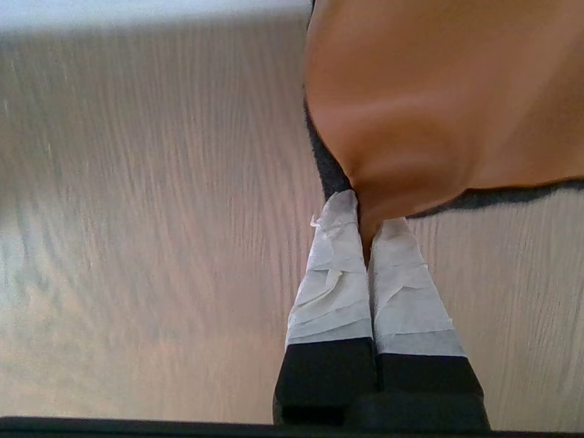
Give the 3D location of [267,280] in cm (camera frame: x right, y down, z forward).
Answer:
(-1.8, 4.8, 31.1)

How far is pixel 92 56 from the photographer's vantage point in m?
0.252

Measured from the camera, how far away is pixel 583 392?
1.248 feet

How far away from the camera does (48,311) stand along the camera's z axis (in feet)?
0.993

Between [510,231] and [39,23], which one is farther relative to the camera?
[510,231]

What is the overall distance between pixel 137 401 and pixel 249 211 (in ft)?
0.616

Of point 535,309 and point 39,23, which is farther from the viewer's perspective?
point 535,309

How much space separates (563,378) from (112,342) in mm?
415

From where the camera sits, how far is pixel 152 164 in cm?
27.7

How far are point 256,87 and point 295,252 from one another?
0.122 meters

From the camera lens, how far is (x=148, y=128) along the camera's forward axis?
0.883 ft

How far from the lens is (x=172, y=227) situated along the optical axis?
0.291 meters

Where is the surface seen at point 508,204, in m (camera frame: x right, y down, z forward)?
(0.174, -0.012, 0.309)

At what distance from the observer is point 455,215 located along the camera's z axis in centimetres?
30.9

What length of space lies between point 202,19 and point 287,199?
12.6cm

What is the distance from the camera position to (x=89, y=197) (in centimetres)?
27.9

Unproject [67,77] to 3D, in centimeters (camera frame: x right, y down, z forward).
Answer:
(-13.7, -8.7, 25.5)

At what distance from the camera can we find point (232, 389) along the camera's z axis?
339 mm

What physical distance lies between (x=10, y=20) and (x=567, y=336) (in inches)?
18.87

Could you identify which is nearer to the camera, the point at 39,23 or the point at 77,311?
the point at 39,23

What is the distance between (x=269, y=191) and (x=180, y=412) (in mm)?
206
